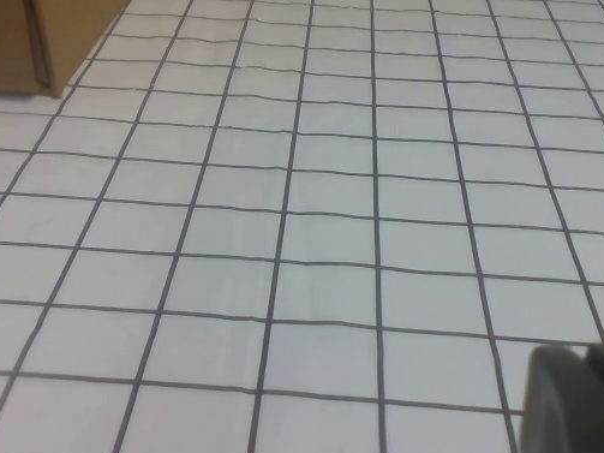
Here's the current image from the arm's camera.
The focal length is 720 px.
<question>How far away does the spot at pixel (519,328) sit from the point where this was shot?</question>
<answer>0.313 m</answer>
<question>Give me the range from the camera to the spot at pixel (503,45).</question>
<answer>0.538 m</answer>
<question>Would you say the spot at pixel (216,197) sits under 0.61 m away from the camera? True or false?</question>
<answer>true</answer>
<question>Tell me the distance between the spot at pixel (51,293) and the spot at pixel (519,328).</question>
<answer>0.205 m</answer>
<question>How much farther than the spot at pixel (51,293) is the spot at pixel (597,197) from the camera?</question>
<answer>0.072 m</answer>
<question>the camera and the spot at pixel (302,260) less than 0.2 m apart? True or false?</question>
<answer>false</answer>
<question>what is distance of the spot at pixel (18,202) to the camera</question>
<answer>0.370 m</answer>
